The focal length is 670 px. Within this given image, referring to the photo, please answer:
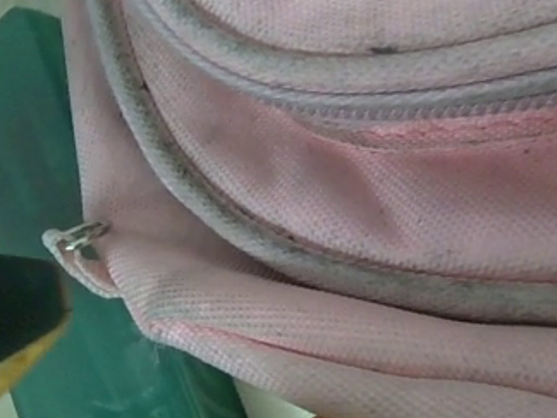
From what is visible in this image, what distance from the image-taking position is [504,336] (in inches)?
2.92

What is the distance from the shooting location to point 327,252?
0.313ft

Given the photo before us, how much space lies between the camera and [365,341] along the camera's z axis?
0.081 m

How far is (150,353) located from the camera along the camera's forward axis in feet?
0.665

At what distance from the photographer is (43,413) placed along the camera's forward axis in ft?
0.752

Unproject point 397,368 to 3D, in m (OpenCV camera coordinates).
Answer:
(0.014, 0.019, 0.078)

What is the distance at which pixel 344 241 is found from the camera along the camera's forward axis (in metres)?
0.093

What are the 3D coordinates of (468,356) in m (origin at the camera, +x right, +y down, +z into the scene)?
(0.021, 0.017, 0.074)

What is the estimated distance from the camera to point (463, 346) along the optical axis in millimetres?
75

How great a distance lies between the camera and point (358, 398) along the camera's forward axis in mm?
77

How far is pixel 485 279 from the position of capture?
83mm
